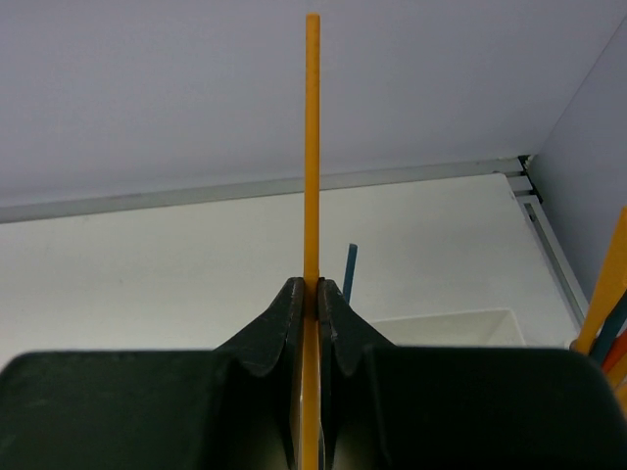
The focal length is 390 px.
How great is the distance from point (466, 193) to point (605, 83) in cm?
16.1

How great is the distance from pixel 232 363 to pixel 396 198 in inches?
16.34

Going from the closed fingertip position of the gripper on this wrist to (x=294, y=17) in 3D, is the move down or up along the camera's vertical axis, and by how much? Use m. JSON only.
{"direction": "up", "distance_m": 0.200}

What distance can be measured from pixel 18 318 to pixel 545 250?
1.822 feet

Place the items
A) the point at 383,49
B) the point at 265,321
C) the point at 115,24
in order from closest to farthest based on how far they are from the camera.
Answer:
the point at 265,321 < the point at 115,24 < the point at 383,49

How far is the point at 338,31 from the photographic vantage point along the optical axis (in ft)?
1.085

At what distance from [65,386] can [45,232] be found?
1.609 feet

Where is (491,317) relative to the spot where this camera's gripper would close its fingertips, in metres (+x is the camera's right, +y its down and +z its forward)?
(0.127, 0.038, 0.121)

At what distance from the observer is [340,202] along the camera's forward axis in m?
0.439

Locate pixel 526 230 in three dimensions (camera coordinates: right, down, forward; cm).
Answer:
(23.1, -0.3, 40.9)

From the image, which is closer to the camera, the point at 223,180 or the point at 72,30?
the point at 72,30

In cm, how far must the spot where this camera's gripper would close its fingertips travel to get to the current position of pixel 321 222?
27.9

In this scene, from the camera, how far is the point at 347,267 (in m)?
0.388

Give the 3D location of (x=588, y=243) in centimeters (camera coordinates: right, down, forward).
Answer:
(29.4, 1.0, 40.4)

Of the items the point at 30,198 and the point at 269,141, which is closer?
the point at 269,141

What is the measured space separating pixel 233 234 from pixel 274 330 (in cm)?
33.9

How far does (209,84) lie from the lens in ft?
1.190

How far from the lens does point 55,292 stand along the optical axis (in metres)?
0.395

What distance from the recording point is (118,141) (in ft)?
1.338

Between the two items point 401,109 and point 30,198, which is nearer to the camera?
point 401,109

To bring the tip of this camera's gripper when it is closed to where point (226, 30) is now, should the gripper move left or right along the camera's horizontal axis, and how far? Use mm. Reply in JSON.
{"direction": "left", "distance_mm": 70}

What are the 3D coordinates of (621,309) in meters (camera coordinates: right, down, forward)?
(0.160, 0.039, 0.196)

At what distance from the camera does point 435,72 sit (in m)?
0.372

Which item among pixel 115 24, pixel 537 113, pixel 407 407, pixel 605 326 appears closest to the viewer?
pixel 407 407

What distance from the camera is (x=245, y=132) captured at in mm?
413

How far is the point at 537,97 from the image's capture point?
0.406m

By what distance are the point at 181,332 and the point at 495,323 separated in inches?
10.75
